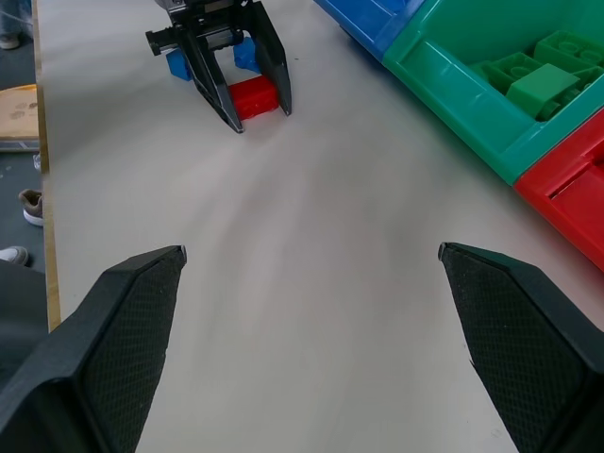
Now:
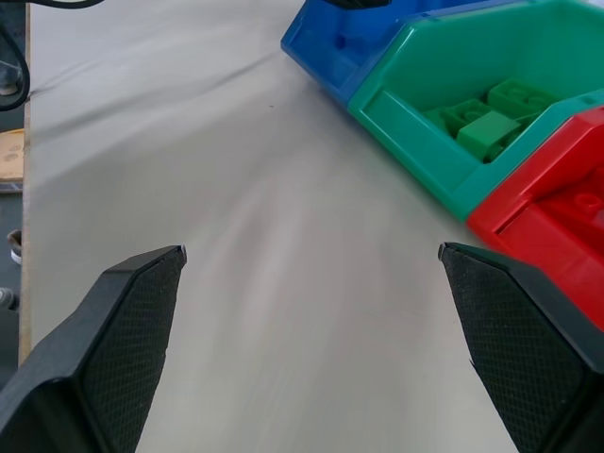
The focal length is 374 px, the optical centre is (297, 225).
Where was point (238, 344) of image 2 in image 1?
[272, 308]
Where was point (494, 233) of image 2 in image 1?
[547, 197]
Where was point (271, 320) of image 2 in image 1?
[305, 284]
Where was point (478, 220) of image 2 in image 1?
[529, 183]
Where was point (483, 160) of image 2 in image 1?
[536, 118]
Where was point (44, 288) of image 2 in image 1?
[69, 246]
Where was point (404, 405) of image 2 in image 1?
[447, 374]
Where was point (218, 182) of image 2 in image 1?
[244, 139]
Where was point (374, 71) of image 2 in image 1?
[415, 18]
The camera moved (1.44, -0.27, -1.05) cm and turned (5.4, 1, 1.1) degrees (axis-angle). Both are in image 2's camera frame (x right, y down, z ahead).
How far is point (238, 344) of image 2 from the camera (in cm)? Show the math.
Match in image 1: (272, 308)
Lens distortion: small
Without the rotation = (272, 308) rotated by (-5.4, -1, -1.1) degrees = (267, 347)
Shift in x = 267 − 238 = 29 px
Pixels from centre = 267 − 297 = -30 px
Depth = (focal length × move right − pixels from centre × move ahead) / shift = (374 × 1.44 − (-30) × (-1.05)) / 29 = (538.56 − 31.5) / 29 = 507.06 / 29 = 17.5 cm
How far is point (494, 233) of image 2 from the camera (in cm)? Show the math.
Match in image 1: (547, 197)
Lens distortion: small
Without the rotation = (547, 197) rotated by (-5.4, -1, -1.1) degrees = (537, 228)
Shift in x = 537 − 494 = 43 px
Pixels from centre = 537 − 297 = 240 px
Depth = (focal length × move right − pixels from centre × move ahead) / shift = (374 × 1.44 − 240 × (-1.05)) / 43 = (538.56 − (-252)) / 43 = 790.56 / 43 = 18.4 cm
